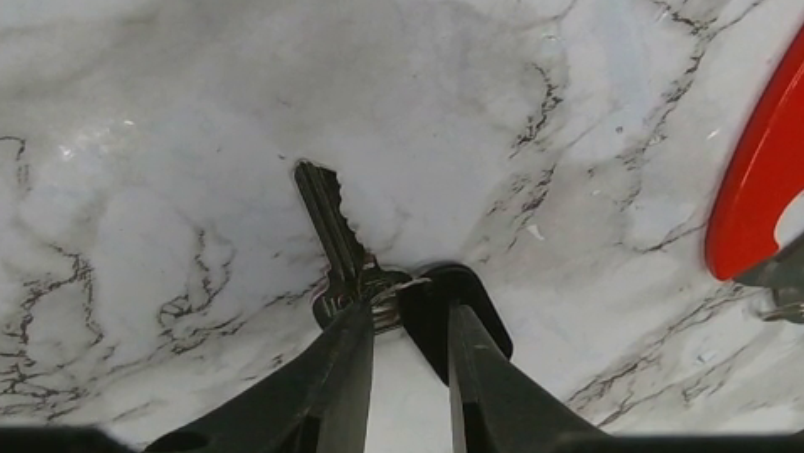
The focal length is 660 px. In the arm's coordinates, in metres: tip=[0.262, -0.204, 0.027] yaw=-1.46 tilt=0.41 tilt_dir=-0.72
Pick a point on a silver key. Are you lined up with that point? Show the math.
Silver key: at (357, 278)
Where the gripper would land: (399, 294)
Gap right in the picture ~ -0.009 m
Gap up in the picture ~ 0.006 m
Picture right, in the arm's axes = (cos(yaw), sin(yaw)) = (cos(-1.46), sin(-1.46)) = (0.111, -0.994)
Picture up, in the arm's axes = (-sin(yaw), cos(yaw)) = (0.994, 0.111)
Move = gap right * picture right + gap up * picture up = -0.009 * (0.111, -0.994) + 0.006 * (0.994, 0.111) = (0.005, 0.010) m
Target = tip + move = (0.262, -0.204) + (0.005, 0.010) = (0.267, -0.194) m
Distance to move = sqrt(0.005**2 + 0.010**2) = 0.011 m
Lined up (within 0.02 m)? 0.011 < 0.02, so yes
